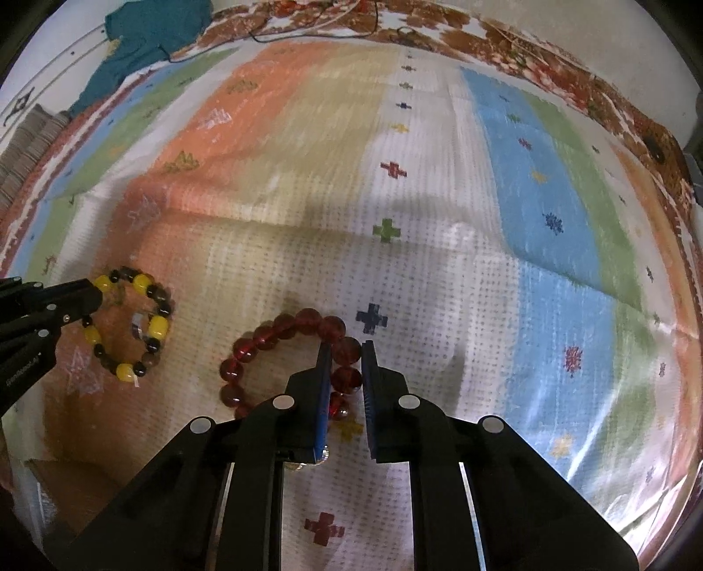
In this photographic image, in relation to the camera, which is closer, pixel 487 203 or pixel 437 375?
pixel 437 375

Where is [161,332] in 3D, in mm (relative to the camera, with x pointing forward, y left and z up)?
(123, 106, -26)

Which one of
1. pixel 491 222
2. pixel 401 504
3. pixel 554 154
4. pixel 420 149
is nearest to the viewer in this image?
pixel 401 504

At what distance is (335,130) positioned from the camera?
19.9 cm

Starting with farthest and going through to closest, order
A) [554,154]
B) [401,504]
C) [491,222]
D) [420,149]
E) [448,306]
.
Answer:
[554,154]
[420,149]
[491,222]
[448,306]
[401,504]

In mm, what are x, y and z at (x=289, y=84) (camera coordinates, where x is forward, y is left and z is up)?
(237, 69, 229)

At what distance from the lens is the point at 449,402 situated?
0.393 feet

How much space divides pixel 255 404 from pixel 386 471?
0.237 feet

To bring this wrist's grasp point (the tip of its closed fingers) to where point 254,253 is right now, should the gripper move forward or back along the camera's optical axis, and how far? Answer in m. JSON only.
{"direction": "forward", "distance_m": 0.021}

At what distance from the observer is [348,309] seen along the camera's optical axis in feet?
0.46

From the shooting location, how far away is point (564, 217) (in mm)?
177

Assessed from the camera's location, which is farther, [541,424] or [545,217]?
[545,217]

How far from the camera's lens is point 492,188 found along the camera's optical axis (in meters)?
0.18

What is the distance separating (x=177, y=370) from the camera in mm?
123

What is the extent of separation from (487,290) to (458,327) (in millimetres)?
30

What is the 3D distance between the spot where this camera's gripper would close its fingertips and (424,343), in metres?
0.04

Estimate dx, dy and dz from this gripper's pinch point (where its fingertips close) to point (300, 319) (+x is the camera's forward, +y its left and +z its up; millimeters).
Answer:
(1, 26, 20)

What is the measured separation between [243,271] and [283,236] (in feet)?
0.10

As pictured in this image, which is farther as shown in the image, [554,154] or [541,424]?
[554,154]

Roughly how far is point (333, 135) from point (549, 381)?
235 mm

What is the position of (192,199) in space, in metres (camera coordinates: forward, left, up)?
(0.168, 0.117, 0.065)

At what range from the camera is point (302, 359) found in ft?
0.42

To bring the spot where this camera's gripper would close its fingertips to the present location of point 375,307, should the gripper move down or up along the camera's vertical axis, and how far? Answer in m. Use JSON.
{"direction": "up", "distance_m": 0.026}

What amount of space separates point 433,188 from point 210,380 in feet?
0.60

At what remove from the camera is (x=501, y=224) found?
0.543 ft

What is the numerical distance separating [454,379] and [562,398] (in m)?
0.08

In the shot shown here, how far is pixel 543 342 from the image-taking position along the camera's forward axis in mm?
131
